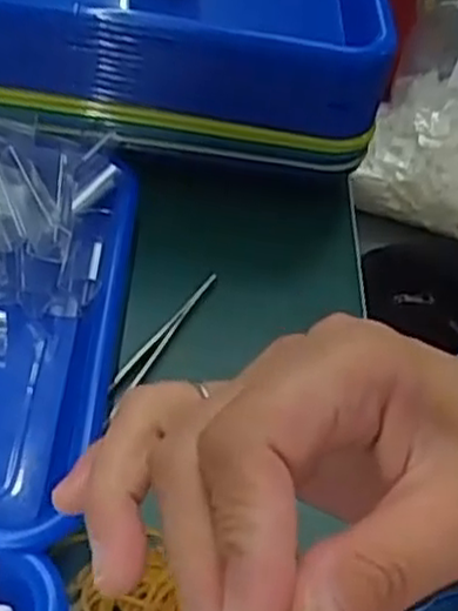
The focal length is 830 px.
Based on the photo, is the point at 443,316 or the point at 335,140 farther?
the point at 443,316

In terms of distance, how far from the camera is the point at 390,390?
19.2cm

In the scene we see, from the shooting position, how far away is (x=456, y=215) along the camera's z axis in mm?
1530

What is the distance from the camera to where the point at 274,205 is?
0.503 metres

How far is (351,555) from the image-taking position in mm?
177

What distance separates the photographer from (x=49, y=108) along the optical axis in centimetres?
45.6

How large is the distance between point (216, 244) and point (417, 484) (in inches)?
13.14

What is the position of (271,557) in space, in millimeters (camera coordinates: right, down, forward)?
(8, 50, 164)

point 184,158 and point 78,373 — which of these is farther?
point 184,158

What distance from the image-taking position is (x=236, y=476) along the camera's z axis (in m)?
0.168

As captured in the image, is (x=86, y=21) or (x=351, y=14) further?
(x=351, y=14)

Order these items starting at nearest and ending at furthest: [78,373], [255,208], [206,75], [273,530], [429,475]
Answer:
1. [273,530]
2. [429,475]
3. [78,373]
4. [206,75]
5. [255,208]

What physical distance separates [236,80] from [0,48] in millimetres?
125

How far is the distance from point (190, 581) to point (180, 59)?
323mm

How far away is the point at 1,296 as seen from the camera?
0.399 metres

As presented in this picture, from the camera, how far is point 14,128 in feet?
1.502

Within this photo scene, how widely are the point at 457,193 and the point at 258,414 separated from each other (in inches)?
56.10

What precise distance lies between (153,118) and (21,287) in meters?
0.125

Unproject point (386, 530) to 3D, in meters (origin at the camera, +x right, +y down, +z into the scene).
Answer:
(0.035, 0.049, 0.185)

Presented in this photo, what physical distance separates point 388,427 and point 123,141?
316 millimetres

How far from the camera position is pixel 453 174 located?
1.526 m

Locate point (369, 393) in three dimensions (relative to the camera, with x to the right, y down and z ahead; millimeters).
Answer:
(31, 20, 188)

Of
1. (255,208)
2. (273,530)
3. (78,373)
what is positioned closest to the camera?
(273,530)
